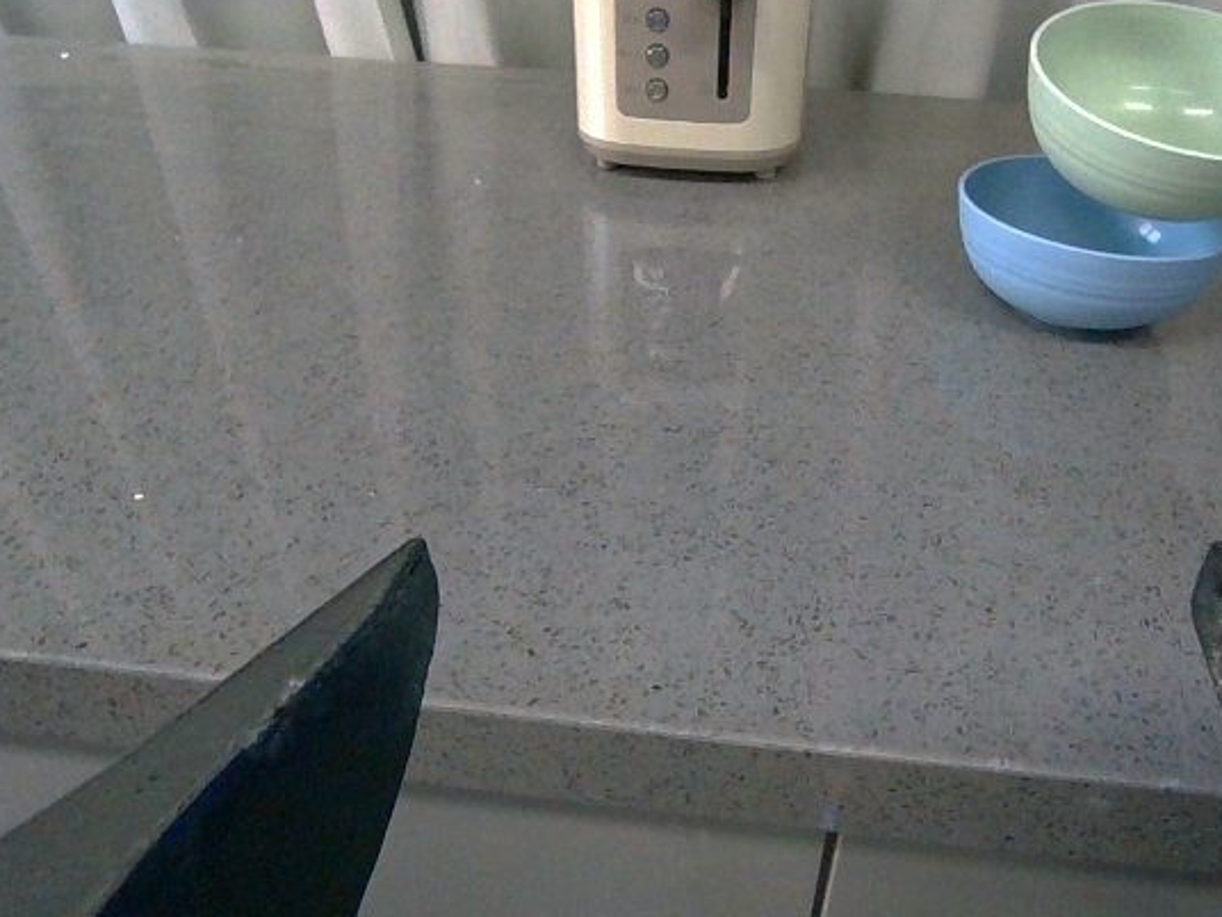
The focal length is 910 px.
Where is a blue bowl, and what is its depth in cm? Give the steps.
Position in the image: (1065, 256)
Edge pixels: (959, 211), (1202, 290)
Size in pixels = √((1202 - 959)² + (290 - 211)²) = 256 px
Physical size ≈ 11.5 cm
Depth = focal length · physical size / size in pixels = 910 · 11.5 / 256 = 40.9 cm
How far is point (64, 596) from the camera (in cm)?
28.6
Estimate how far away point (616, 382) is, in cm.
40.1
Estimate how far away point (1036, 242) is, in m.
0.405
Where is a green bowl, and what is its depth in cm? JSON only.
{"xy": [1141, 85], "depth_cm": 47.6}
